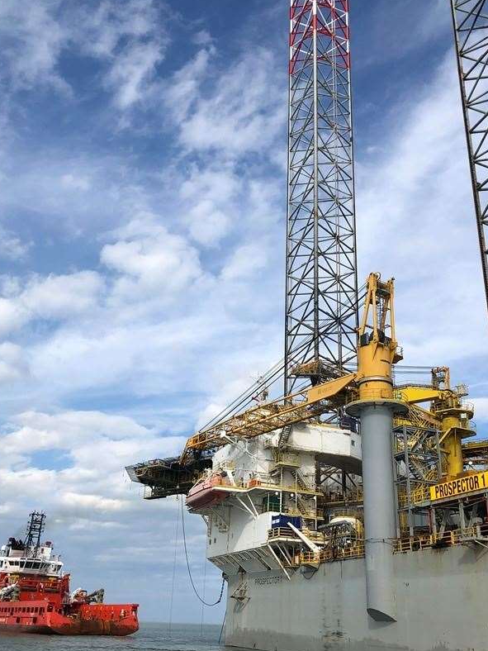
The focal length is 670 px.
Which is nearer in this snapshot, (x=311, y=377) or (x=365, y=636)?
(x=365, y=636)

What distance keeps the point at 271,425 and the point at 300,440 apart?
2659 mm

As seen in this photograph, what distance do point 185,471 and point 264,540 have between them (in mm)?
20634

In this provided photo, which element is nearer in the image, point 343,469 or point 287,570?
point 287,570

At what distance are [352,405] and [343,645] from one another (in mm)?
13114

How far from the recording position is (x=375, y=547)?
3446 centimetres

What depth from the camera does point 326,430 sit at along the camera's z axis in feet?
161

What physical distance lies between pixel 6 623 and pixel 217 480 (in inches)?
1287

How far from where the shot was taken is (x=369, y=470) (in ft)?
120

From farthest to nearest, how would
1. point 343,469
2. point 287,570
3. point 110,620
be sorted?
point 110,620, point 343,469, point 287,570

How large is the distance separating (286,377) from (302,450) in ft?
26.8

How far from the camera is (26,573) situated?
226ft

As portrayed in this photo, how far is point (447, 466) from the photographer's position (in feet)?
154

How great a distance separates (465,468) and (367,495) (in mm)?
15626

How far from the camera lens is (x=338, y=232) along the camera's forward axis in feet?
194

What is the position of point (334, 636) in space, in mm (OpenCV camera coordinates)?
(5085, 17398, 36920)

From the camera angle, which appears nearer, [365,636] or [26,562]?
[365,636]

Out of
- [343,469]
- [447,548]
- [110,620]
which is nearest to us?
[447,548]

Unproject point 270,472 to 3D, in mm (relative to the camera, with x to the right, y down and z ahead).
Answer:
(1902, 10592, 47618)

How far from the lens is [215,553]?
51.2 metres

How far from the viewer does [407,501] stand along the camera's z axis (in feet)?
122

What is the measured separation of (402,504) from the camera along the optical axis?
41.1 meters

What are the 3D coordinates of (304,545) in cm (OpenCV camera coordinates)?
(393, 1434, 4311)
